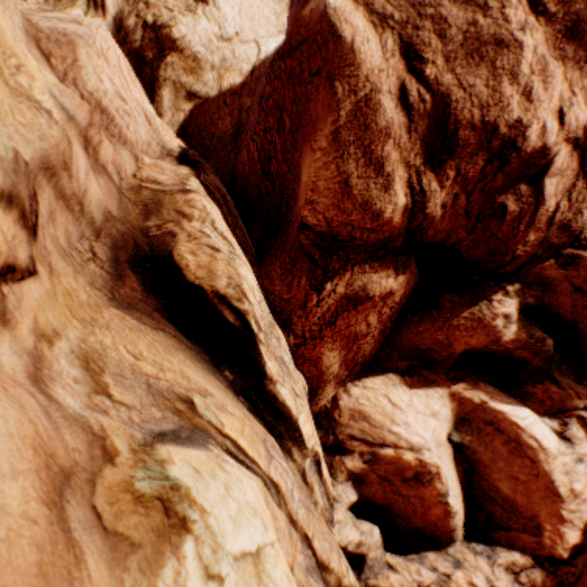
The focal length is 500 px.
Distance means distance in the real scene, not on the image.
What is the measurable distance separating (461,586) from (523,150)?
9.39 metres

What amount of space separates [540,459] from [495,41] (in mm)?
9297

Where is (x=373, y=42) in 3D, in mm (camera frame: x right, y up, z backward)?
(1815, 5732, -11260)

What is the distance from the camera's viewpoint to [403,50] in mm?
11281

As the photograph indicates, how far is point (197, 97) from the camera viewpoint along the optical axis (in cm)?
2105

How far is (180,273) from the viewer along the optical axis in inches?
394

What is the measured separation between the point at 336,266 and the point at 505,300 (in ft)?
14.0

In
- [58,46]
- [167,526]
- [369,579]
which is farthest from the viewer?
[58,46]

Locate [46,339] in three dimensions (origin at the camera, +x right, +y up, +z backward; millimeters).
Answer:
(-3293, -597, -6574)

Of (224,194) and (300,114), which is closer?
(300,114)

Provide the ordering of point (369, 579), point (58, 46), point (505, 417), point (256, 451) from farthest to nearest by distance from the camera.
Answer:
point (58, 46) > point (505, 417) > point (369, 579) > point (256, 451)

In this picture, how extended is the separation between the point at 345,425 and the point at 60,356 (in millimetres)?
7786

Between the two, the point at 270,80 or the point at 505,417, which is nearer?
the point at 505,417

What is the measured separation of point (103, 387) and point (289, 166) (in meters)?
8.37

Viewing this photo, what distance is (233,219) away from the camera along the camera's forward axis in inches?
527

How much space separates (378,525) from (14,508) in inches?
395

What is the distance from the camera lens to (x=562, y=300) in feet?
40.3

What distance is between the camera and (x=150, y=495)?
5534mm

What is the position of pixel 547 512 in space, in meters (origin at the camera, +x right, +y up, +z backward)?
(5.54, -4.78, -11.23)

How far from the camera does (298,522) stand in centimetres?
806

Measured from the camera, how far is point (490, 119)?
425 inches

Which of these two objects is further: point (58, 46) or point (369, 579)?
point (58, 46)

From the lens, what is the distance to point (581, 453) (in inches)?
445
